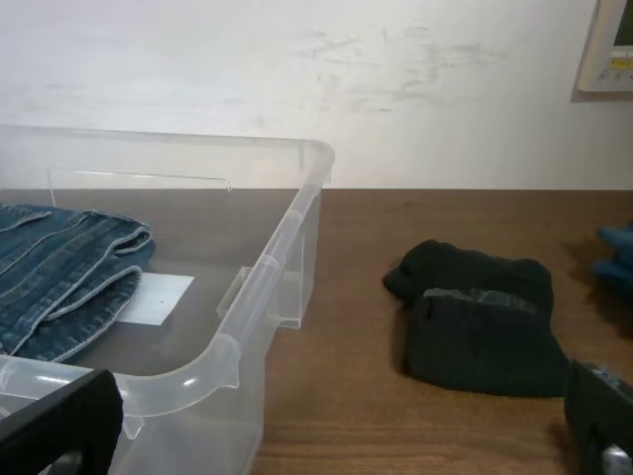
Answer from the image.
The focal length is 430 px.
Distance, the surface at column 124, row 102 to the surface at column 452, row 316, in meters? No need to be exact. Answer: Straight line: 0.50 meters.
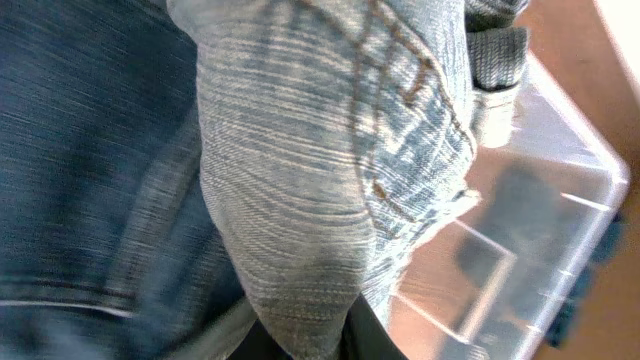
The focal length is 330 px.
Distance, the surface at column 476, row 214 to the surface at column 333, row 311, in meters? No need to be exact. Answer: Straight line: 0.39 meters.
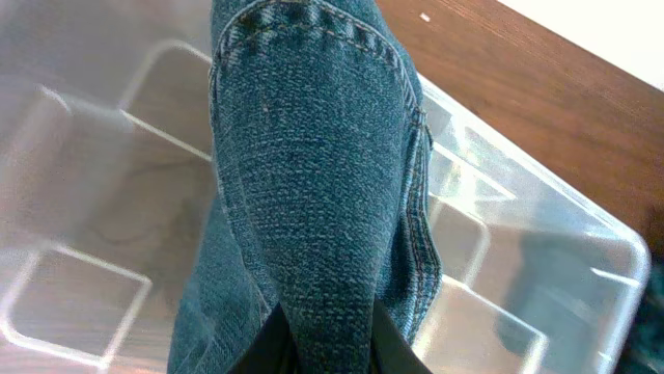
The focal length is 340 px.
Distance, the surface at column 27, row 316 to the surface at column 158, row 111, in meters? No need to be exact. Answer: Straight line: 0.17 meters.
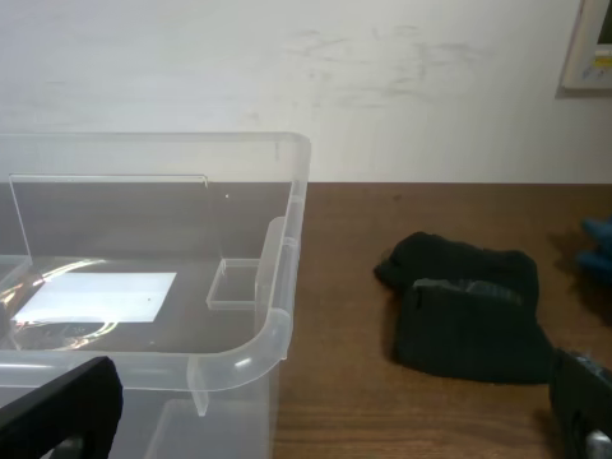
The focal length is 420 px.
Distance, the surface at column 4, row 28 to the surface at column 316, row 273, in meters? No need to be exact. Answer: Straight line: 0.52 meters.
